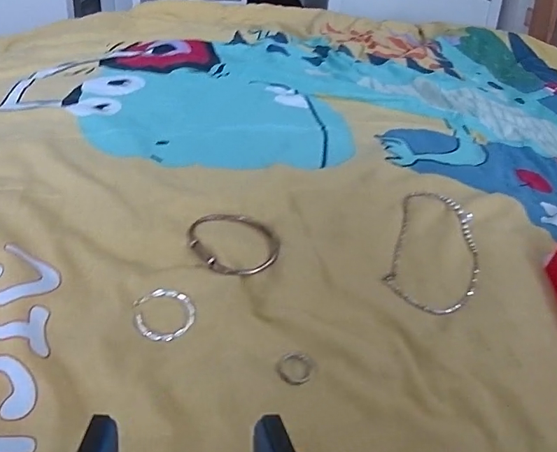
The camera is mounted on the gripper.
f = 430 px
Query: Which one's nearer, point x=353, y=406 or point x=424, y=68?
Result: Point x=353, y=406
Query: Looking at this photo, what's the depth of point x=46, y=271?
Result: 27.4 centimetres
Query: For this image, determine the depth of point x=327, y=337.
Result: 27.1 centimetres
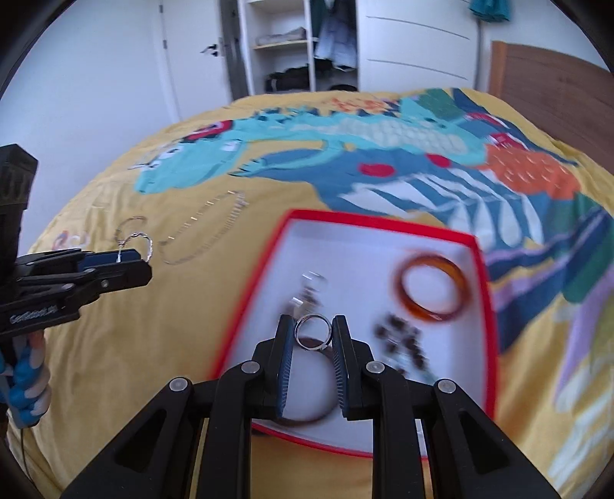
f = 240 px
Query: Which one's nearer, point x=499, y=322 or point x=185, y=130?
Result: Point x=499, y=322
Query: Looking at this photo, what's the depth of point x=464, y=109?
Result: 54.2 centimetres
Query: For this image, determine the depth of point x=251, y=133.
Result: 54.7 centimetres
